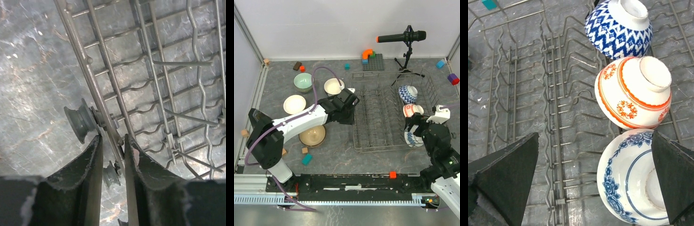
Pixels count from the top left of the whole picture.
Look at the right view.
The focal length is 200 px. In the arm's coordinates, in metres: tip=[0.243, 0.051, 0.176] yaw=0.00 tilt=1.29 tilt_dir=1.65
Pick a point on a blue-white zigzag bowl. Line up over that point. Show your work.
Blue-white zigzag bowl: pixel (618, 28)
Spot straight below the gripper: (614, 156)
Offset right in the picture ≈ 0.011 m
Offset up in the picture ≈ 0.177 m
Picture right, in the arm's axes = (cos(yaw), sin(yaw)) = (cos(0.00), sin(0.00)) = (1.000, 0.000)
Picture up, in the arm's axes = (-sin(yaw), cos(yaw)) = (0.000, 1.000)
Move = offset right · picture right + offset up · picture up = 0.011 · (1.000, 0.000) + 0.177 · (0.000, 1.000) = (0.011, 0.177) m
Target = tip + move = (0.243, 0.051) + (0.011, 0.177) = (0.254, 0.228) m
Distance to move = √(0.011² + 0.177²) = 0.177 m
Lined up already (within 0.02 m)? 0.177 ≥ 0.02, so no
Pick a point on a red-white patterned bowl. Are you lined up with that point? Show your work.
Red-white patterned bowl: pixel (634, 92)
Spot straight below the gripper: (614, 156)
Offset right in the picture ≈ 0.026 m
Offset up in the picture ≈ 0.075 m
Picture right, in the arm's axes = (cos(yaw), sin(yaw)) = (cos(0.00), sin(0.00)) = (1.000, 0.000)
Picture up, in the arm's axes = (-sin(yaw), cos(yaw)) = (0.000, 1.000)
Move = offset right · picture right + offset up · picture up = 0.026 · (1.000, 0.000) + 0.075 · (0.000, 1.000) = (0.026, 0.075) m
Target = tip + move = (0.243, 0.051) + (0.026, 0.075) = (0.269, 0.126) m
Distance to move = √(0.026² + 0.075²) = 0.079 m
Lined up (within 0.02 m)? 0.079 ≥ 0.02, so no
